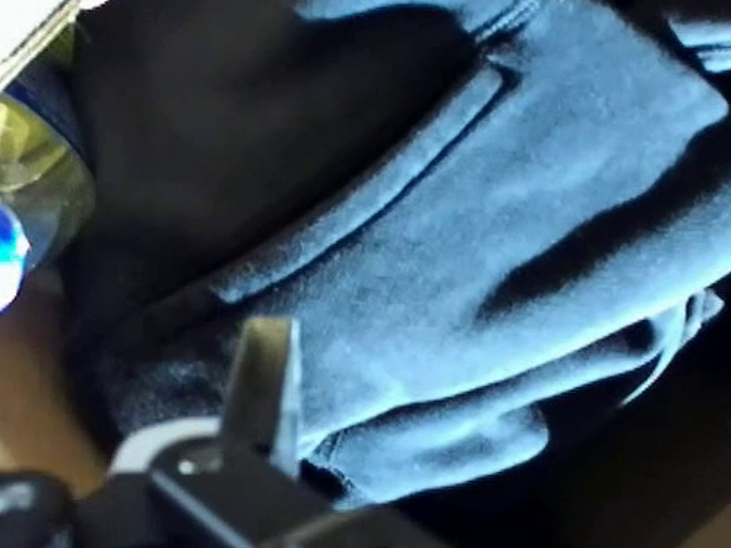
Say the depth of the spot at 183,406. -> Approximately 34.7 cm.
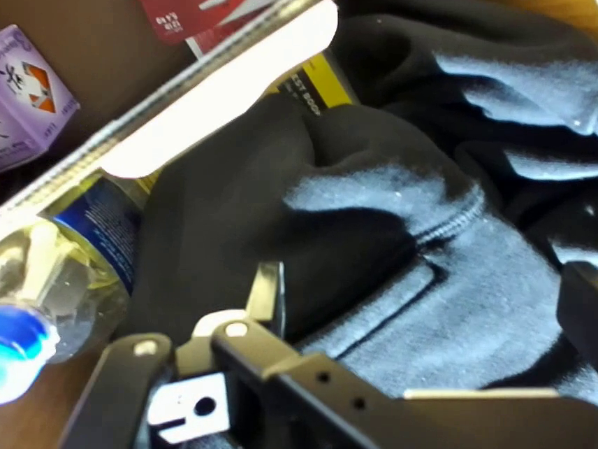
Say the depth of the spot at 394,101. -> Approximately 27.7 cm.
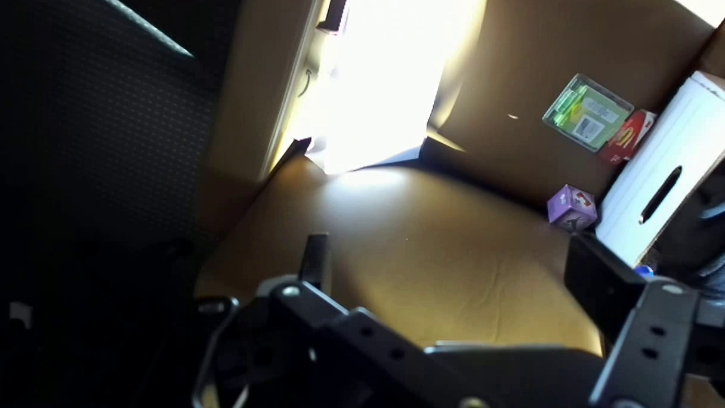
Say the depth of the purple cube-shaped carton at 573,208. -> Approximately 81.5 cm.
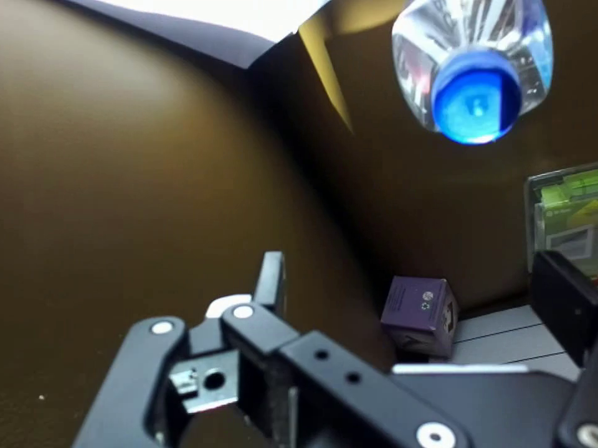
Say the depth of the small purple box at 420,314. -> Approximately 45.9 cm.
